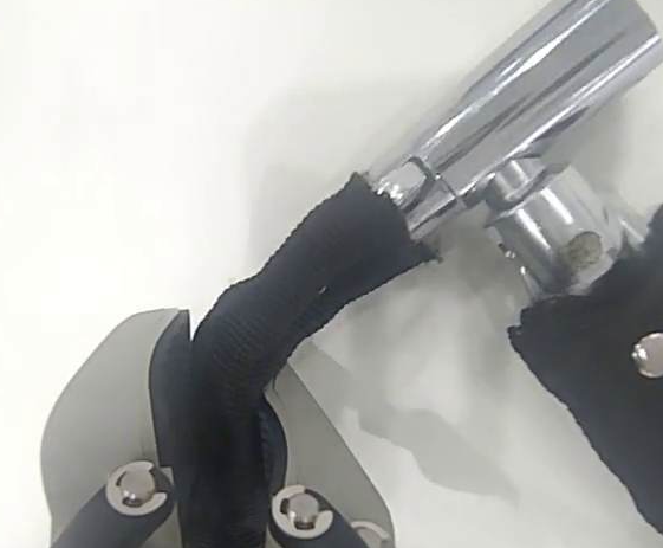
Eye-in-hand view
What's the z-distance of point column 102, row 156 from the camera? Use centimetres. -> about 14.9 centimeters
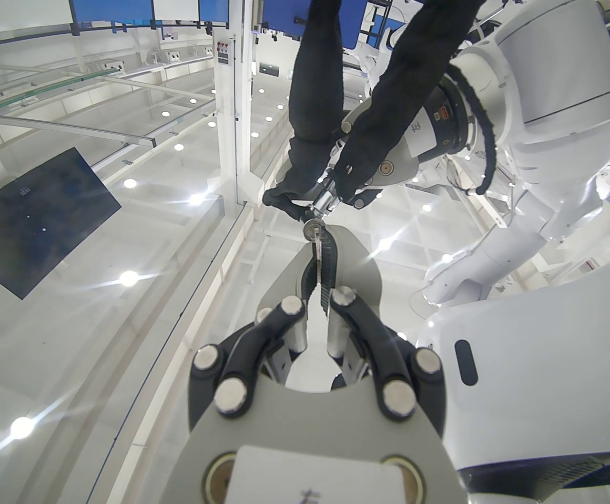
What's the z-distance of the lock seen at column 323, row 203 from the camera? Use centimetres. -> about 18.8 centimeters
